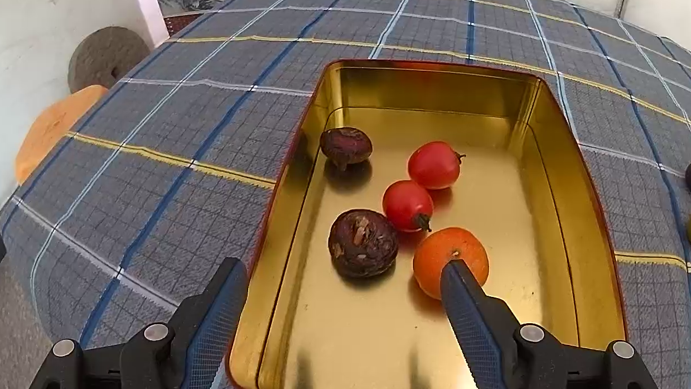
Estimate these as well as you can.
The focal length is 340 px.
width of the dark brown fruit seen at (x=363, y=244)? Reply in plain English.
Best guess: 3.7 cm.
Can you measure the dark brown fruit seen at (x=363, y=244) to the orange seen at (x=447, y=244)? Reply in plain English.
~4.3 cm
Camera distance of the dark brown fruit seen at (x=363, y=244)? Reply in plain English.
It's roughly 17.5 cm from the lens.
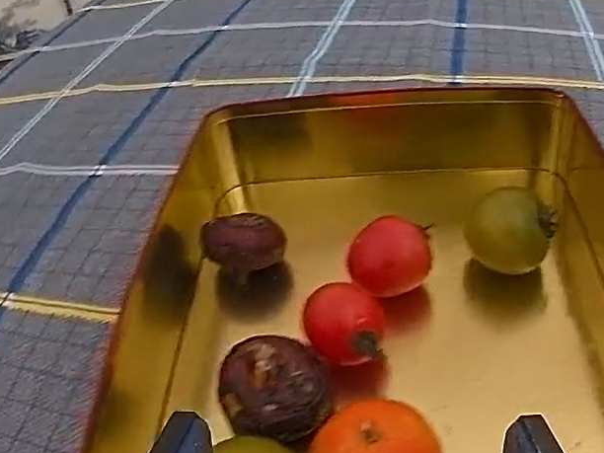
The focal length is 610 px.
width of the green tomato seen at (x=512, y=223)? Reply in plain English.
Best guess: 3.4 cm.
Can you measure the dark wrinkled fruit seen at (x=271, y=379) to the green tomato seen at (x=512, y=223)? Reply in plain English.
~11.0 cm
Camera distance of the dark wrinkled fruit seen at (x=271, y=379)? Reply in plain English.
It's roughly 18.9 cm from the lens.
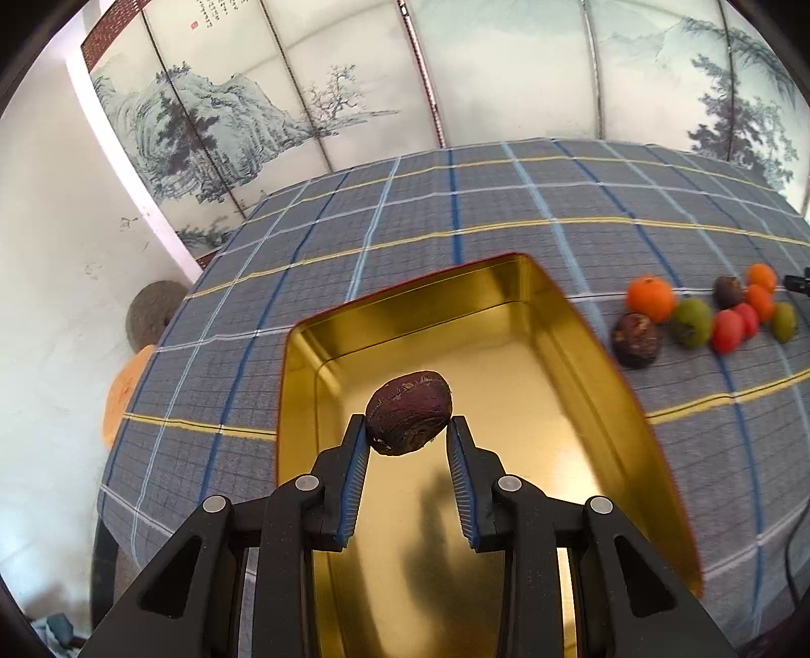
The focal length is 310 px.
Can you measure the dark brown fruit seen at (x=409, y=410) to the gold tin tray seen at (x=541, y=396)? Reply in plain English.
~10.9 cm
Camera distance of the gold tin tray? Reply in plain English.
It's roughly 17.7 cm from the lens.
